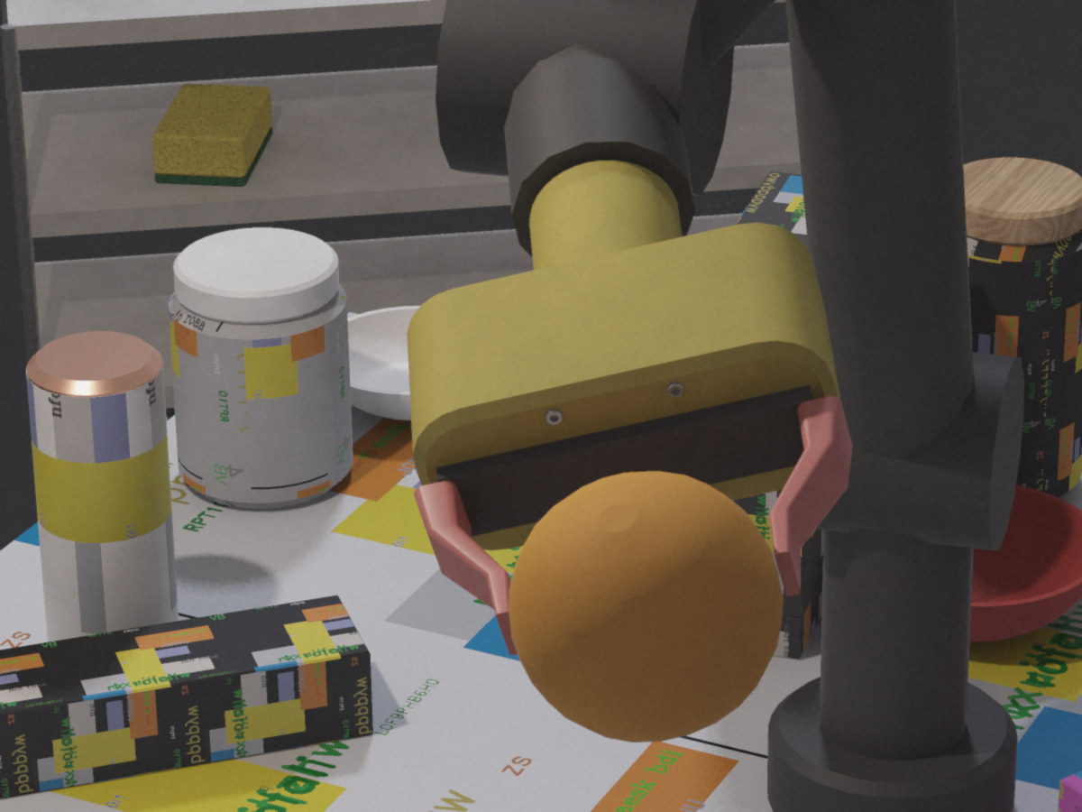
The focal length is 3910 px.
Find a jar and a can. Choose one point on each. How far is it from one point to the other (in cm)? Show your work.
Jar: pixel (261, 368), depth: about 165.6 cm
Can: pixel (102, 484), depth: about 151.7 cm
Offset in the image plane: about 6.9 cm
Depth offset = 165.6 - 151.7 = 13.9 cm
Total distance = sqrt(offset in the image plane^2 + depth offset^2) = sqrt(6.9^2 + 13.9^2) = 15.5 cm
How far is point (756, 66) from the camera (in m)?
2.762
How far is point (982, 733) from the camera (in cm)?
145.0
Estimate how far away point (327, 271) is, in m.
1.665
